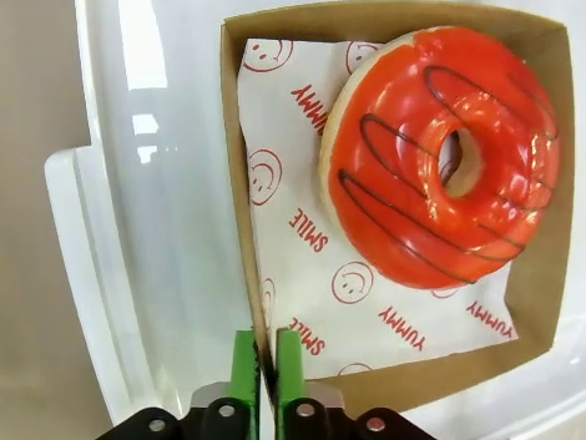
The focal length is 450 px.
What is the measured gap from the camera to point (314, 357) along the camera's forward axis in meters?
0.17

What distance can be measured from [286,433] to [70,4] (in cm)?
14.9

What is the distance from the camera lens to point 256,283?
140mm

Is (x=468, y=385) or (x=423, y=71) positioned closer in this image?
(x=423, y=71)

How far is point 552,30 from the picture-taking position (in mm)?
132

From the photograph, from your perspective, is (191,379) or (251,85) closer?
(251,85)

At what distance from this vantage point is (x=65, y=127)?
142 mm

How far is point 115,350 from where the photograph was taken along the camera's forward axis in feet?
0.46

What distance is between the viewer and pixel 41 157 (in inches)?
5.59

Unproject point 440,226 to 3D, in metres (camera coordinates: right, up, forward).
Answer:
(0.046, -0.002, 0.137)

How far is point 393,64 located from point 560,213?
0.316 ft

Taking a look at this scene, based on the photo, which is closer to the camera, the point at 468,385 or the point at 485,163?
the point at 485,163

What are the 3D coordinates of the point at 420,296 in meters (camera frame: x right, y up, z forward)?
(0.050, -0.029, 0.171)

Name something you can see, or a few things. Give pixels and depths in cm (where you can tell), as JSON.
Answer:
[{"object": "red donut", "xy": [439, 156]}, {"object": "cardboard box", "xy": [544, 302], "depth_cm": 17.5}]

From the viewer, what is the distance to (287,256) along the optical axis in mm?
160

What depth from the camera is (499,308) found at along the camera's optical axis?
189 millimetres

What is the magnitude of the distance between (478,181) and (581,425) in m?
0.27

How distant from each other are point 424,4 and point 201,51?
2.89 inches
